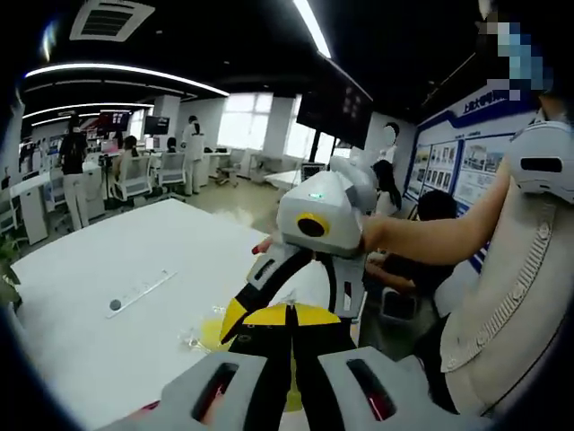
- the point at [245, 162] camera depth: 5025mm
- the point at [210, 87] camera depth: 3940mm
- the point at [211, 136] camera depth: 5332mm
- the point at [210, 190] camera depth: 4014mm
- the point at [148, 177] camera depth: 2141mm
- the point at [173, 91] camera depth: 4188mm
